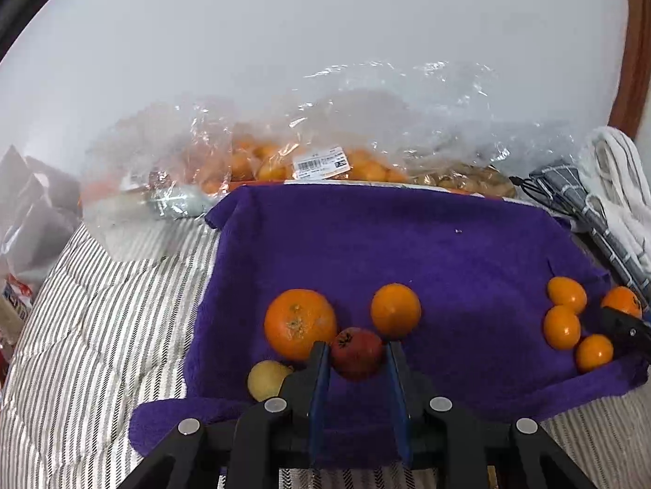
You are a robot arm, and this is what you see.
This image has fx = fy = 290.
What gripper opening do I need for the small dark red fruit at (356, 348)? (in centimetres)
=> 2.1
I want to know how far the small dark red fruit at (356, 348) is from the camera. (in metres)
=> 0.112
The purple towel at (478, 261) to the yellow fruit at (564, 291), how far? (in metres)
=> 0.085
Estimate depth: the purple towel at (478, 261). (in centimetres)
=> 24.5
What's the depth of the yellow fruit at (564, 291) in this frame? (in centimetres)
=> 20.0
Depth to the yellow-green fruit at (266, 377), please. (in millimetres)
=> 129
